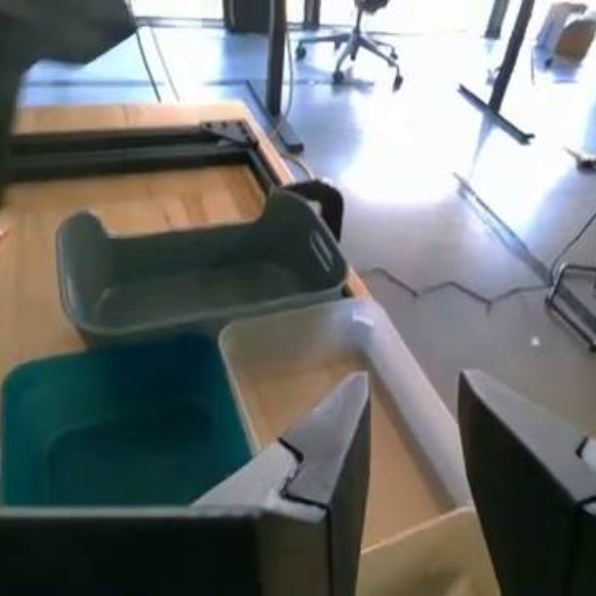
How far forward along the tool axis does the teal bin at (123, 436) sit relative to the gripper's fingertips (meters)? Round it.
The teal bin at (123, 436) lies ahead of the gripper tips, along the gripper axis, by 0.22 m.
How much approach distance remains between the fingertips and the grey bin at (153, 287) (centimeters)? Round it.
The approach-axis offset between the TCP and the grey bin at (153, 287) is 35 cm.
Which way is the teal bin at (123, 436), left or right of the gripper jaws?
The teal bin at (123, 436) is positioned to the gripper's left.
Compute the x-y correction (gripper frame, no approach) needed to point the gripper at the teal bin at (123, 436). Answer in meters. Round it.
The sideways and vertical offset from the gripper's axis to the teal bin at (123, 436) is 0.18 m to the left and 0.17 m down.
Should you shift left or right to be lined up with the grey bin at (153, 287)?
The grey bin at (153, 287) lies to the gripper's left.
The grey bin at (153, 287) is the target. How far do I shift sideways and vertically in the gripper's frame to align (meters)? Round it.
The alignment correction needed for the grey bin at (153, 287) in the gripper's own frame is 0.20 m to the left and 0.10 m down.
